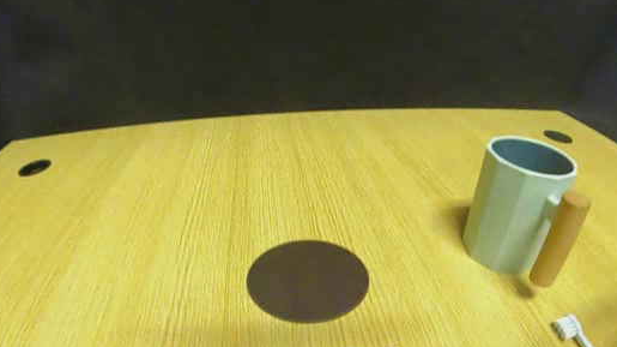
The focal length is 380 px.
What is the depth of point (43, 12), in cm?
46.4
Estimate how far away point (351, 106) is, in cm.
62.4
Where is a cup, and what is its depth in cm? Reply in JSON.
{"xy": [525, 183], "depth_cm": 25.2}
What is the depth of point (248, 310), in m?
0.273
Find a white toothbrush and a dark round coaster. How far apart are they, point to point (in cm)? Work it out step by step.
White toothbrush: at (568, 327), depth ≈ 22.3 cm
Dark round coaster: at (307, 279), depth ≈ 30.0 cm
Gap in the image plane ≈ 20.5 cm
Depth gap = 30.0 - 22.3 = 7.7 cm
Straight-line distance = √(gap in the image plane² + depth gap²) = √(20.5² + 7.7²) = 21.9 cm
